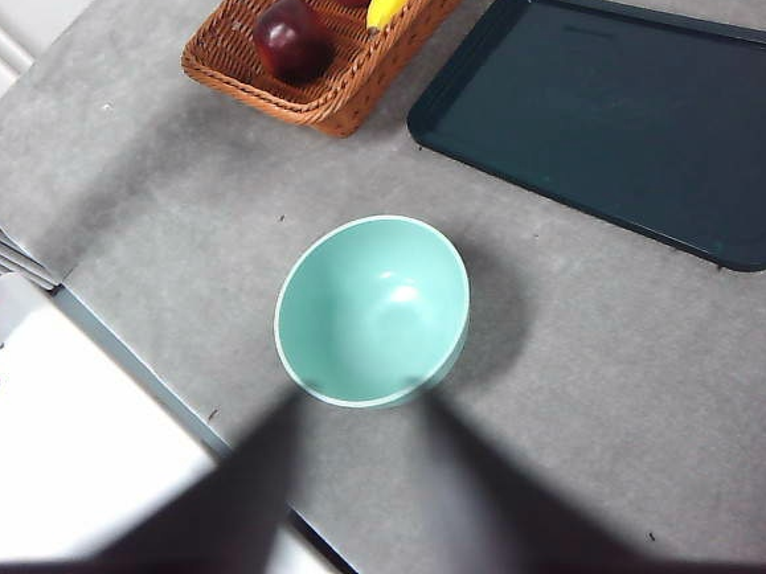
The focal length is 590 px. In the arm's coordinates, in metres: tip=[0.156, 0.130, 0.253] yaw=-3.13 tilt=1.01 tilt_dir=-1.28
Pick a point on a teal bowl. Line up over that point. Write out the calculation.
Teal bowl: at (372, 311)
Where the gripper would land: (540, 548)
Error right in the picture ≈ -0.082 m
Error up in the picture ≈ 0.141 m
Picture right, in the arm's axes = (cos(yaw), sin(yaw)) = (cos(-3.13), sin(-3.13)) = (-1.000, -0.012)
Picture up, in the arm's axes = (-sin(yaw), cos(yaw)) = (0.012, -1.000)
Move = error right * picture right + error up * picture up = -0.082 * (-1.000, -0.012) + 0.141 * (0.012, -1.000) = (0.084, -0.140) m
Target = tip + move = (0.156, 0.130) + (0.084, -0.140) = (0.240, -0.010) m
Length of the move = sqrt(0.084^2 + (-0.140)^2) = 0.163 m
Already lined up (within 0.02 m)? 0.163 >= 0.02, so no
